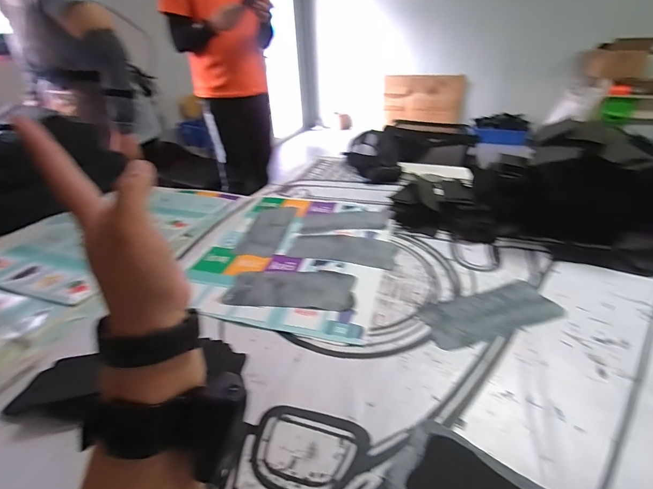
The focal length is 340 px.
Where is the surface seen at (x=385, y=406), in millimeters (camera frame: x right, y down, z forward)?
(74, 202, 414)

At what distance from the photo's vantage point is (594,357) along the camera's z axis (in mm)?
459

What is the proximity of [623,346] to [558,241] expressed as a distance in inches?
12.54

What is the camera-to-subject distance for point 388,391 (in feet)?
1.416

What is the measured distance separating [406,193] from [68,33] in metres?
1.161

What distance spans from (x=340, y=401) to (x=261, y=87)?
67.01 inches

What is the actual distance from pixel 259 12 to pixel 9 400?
1.539 m

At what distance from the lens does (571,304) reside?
553 millimetres

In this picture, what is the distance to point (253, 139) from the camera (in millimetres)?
1866

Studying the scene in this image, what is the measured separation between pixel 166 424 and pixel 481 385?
0.375 m

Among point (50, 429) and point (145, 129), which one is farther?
point (145, 129)

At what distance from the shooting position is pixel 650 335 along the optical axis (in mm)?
490

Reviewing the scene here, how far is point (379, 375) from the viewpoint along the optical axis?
0.453 meters

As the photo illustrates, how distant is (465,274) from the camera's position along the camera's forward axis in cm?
63.4

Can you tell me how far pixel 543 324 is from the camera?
513mm

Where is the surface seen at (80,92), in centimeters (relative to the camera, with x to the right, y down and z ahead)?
(-84.6, -52.5, 123.0)

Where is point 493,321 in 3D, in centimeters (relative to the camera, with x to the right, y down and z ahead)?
(26.5, 12.3, 52.0)

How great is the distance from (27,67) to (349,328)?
143.0 centimetres

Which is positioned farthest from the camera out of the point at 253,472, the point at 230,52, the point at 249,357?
the point at 230,52

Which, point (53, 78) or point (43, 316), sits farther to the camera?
point (53, 78)

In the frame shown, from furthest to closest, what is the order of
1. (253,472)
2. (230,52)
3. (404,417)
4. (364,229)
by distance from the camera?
(230,52), (364,229), (404,417), (253,472)

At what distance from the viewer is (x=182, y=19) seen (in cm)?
147.7

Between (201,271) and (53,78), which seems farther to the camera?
(53,78)
